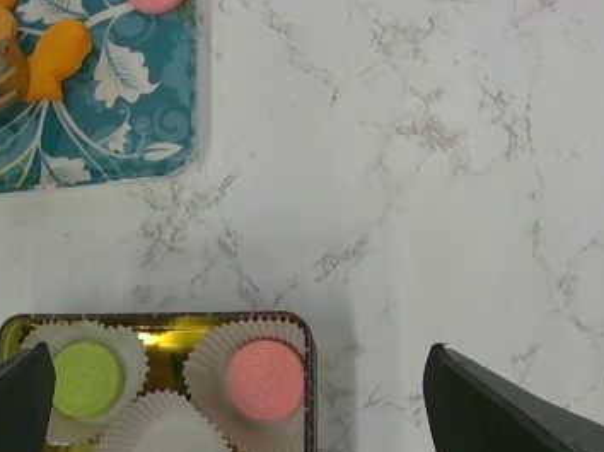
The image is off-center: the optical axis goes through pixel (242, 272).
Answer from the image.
The camera defines the axes x right, y up, z backward. What's the position of the pink cookie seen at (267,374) relative to it in cm?
=> (1.3, -5.5, -36.9)
